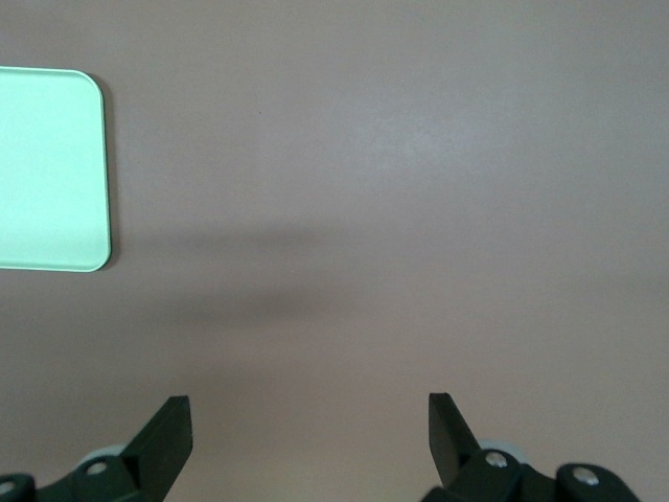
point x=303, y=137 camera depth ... 0.533 m
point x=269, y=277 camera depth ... 0.569 m
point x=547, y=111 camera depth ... 0.521 m
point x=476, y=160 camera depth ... 0.534 m
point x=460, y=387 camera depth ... 0.595 m
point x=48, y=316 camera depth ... 0.585 m
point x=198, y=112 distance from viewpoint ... 0.529 m
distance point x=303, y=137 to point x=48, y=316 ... 0.453 m
